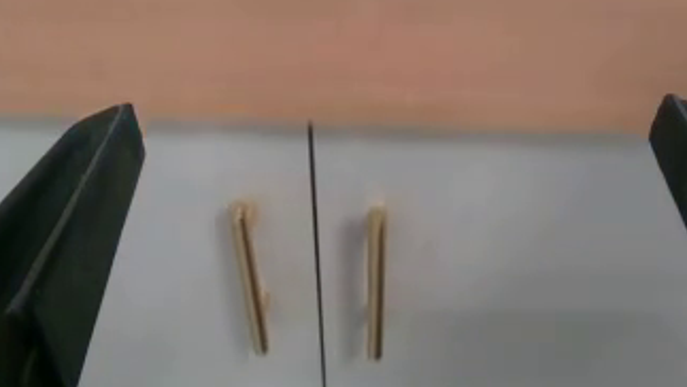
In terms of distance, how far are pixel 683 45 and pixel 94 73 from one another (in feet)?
1.017

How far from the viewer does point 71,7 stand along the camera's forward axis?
1.283 ft

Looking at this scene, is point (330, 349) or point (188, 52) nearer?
point (188, 52)

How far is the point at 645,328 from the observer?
49.0 centimetres

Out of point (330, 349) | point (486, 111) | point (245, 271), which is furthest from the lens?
point (330, 349)

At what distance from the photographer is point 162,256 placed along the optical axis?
17.63 inches

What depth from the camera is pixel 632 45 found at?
1.206 ft

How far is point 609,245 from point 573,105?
0.126m

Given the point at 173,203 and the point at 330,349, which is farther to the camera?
the point at 330,349

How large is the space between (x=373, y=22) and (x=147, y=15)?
12.6 cm

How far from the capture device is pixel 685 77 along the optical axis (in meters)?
0.346

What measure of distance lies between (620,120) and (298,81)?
156 millimetres

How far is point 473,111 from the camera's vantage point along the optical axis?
33.1 cm

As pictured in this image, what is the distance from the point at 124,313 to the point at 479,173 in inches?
10.99

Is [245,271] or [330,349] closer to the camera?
[245,271]

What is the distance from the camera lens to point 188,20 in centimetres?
38.2

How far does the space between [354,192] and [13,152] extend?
0.185 m

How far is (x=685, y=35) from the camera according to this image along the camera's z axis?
0.378 meters

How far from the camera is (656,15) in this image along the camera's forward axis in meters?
0.391

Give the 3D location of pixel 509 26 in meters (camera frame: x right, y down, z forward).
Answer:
(0.092, -0.093, 0.381)

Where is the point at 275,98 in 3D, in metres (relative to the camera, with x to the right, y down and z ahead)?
(-0.033, -0.046, 0.334)

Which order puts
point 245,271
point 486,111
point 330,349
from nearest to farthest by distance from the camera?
point 486,111 → point 245,271 → point 330,349

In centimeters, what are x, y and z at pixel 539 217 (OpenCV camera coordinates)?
(11.3, 1.4, 40.2)
